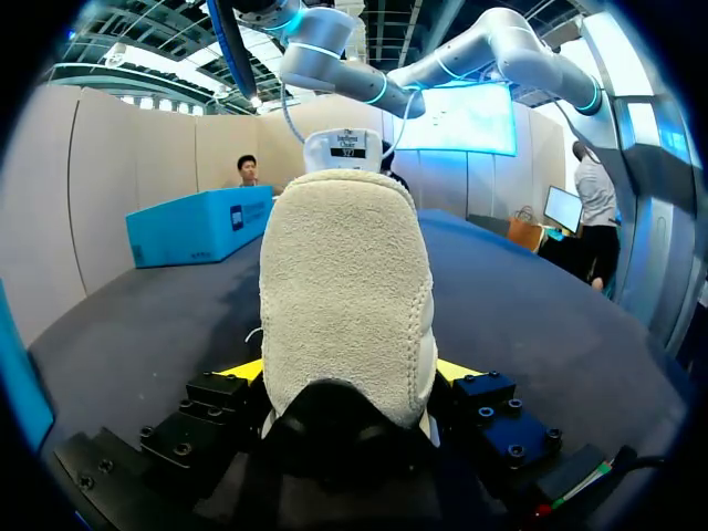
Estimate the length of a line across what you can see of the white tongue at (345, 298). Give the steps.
Physical size ≈ 5.3 cm
Opposite edges: (262, 301), (431, 296)
Apparent size = √((431 - 262)² + (301 - 296)²) = 169 px
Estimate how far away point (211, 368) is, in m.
0.148
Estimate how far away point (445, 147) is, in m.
1.579
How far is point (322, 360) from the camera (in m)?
0.066
